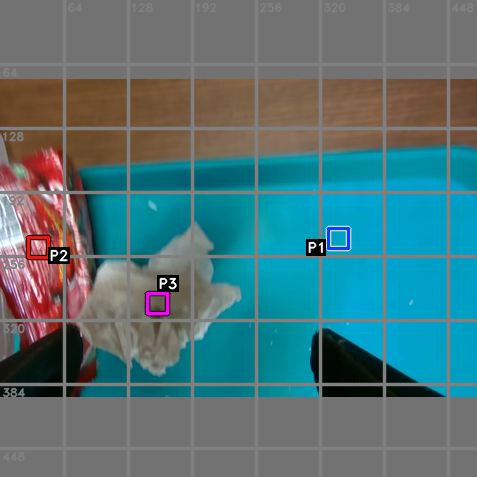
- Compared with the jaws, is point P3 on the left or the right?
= left
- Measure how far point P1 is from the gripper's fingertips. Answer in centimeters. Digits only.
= 12.4
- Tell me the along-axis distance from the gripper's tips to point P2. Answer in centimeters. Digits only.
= 7.0
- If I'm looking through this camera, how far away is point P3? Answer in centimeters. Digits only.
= 13.4
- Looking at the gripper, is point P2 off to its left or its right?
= left
